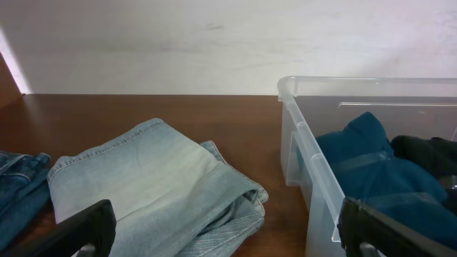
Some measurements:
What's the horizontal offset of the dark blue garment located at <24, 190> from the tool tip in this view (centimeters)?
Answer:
About 24.8 cm left, I think.
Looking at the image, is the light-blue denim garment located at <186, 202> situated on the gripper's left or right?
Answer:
Left, I think.
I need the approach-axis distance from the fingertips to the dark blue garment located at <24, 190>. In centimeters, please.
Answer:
I'd say 14.6 cm.
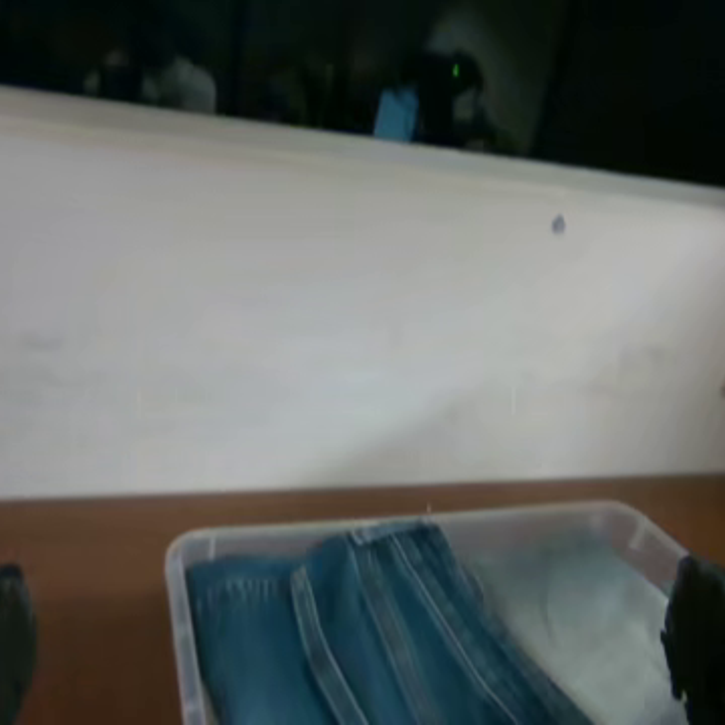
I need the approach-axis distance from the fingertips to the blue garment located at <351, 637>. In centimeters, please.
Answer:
I'd say 20.1 cm.
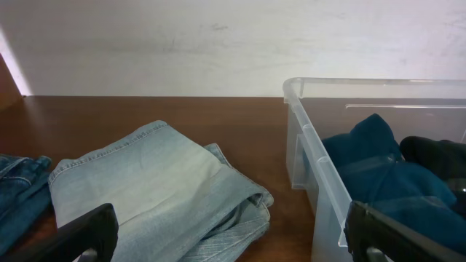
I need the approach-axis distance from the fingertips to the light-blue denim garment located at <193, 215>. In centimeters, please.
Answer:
I'd say 11.1 cm.
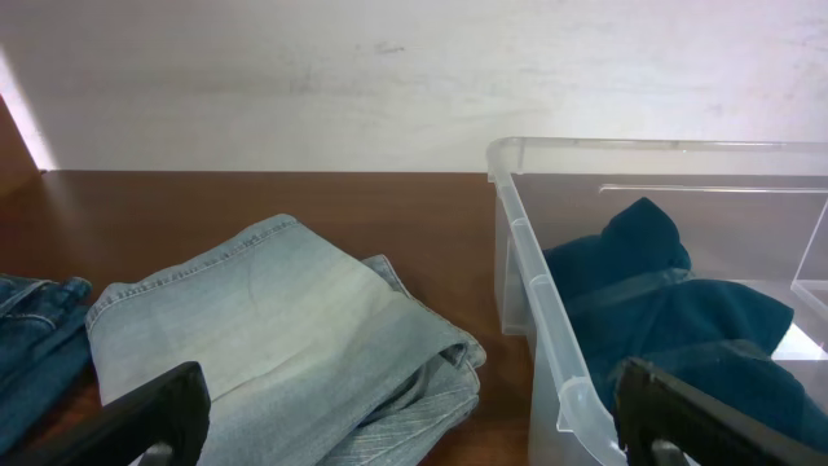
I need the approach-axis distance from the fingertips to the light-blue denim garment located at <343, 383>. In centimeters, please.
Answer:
I'd say 11.1 cm.
